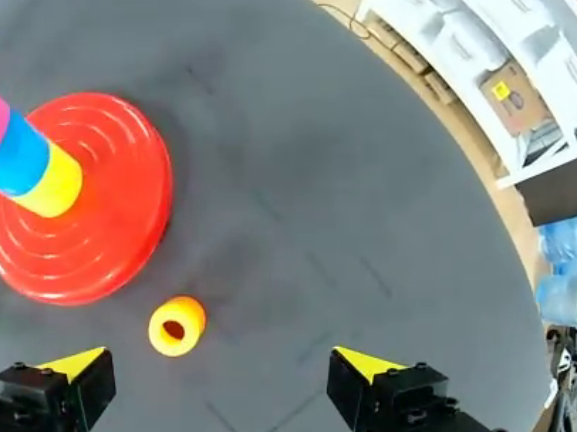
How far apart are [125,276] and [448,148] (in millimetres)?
306

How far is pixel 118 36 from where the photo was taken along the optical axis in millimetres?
230

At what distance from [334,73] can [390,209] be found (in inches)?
5.32

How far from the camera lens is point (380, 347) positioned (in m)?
0.212

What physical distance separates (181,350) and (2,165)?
0.450ft

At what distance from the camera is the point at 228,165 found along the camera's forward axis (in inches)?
8.63

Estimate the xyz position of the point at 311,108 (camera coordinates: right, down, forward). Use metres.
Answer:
(0.022, -0.091, 0.246)

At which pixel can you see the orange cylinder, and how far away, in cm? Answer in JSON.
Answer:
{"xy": [175, 326], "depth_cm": 15.2}

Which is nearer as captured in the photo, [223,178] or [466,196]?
[223,178]

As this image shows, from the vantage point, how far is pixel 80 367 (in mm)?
71

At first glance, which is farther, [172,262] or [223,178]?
[223,178]

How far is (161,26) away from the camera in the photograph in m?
0.240

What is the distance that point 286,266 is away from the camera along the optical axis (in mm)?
211

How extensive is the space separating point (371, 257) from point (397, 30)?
52.98 inches

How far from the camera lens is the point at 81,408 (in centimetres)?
6.2

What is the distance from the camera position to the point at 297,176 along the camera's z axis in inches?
8.97

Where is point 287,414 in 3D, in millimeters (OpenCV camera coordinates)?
(5, 142, 184)

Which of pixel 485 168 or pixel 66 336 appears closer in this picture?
pixel 66 336
